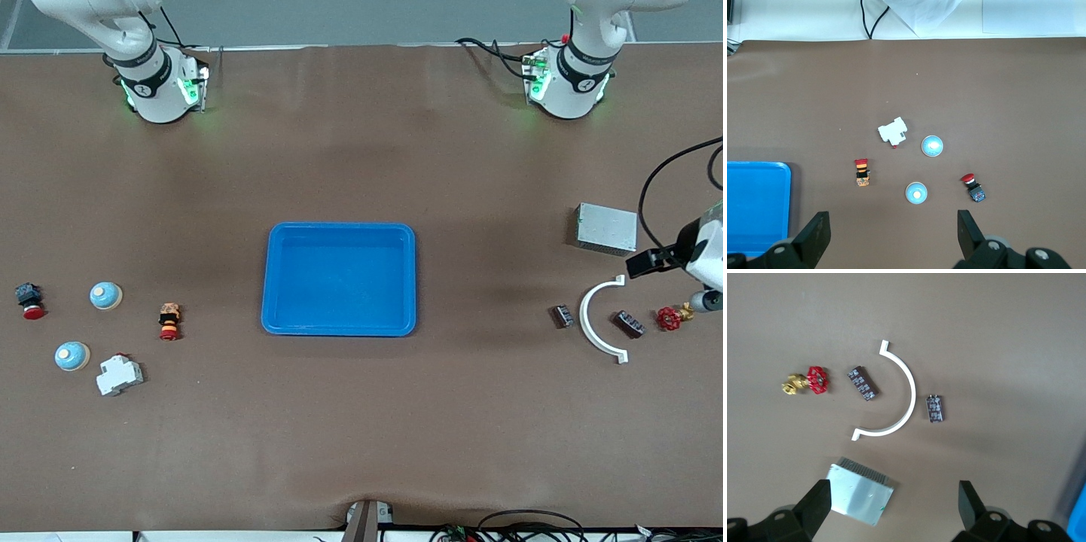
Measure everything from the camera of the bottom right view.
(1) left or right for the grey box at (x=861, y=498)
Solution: Left.
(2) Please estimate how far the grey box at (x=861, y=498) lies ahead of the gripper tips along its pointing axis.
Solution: 259 millimeters.
